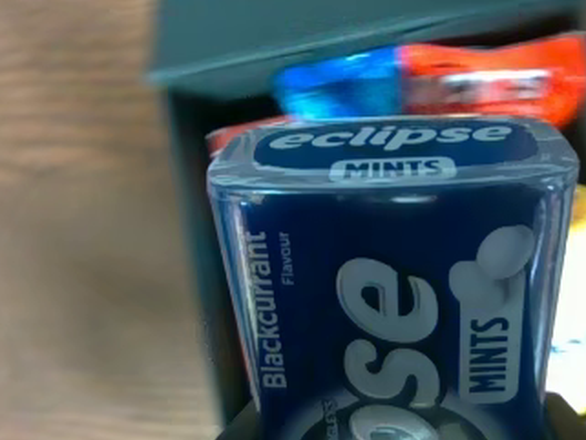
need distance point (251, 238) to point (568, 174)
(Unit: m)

0.036 m

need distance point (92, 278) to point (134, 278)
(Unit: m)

0.030 m

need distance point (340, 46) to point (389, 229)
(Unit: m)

0.215 m

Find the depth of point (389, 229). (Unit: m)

0.064 m

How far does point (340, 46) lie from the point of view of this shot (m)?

0.264 m

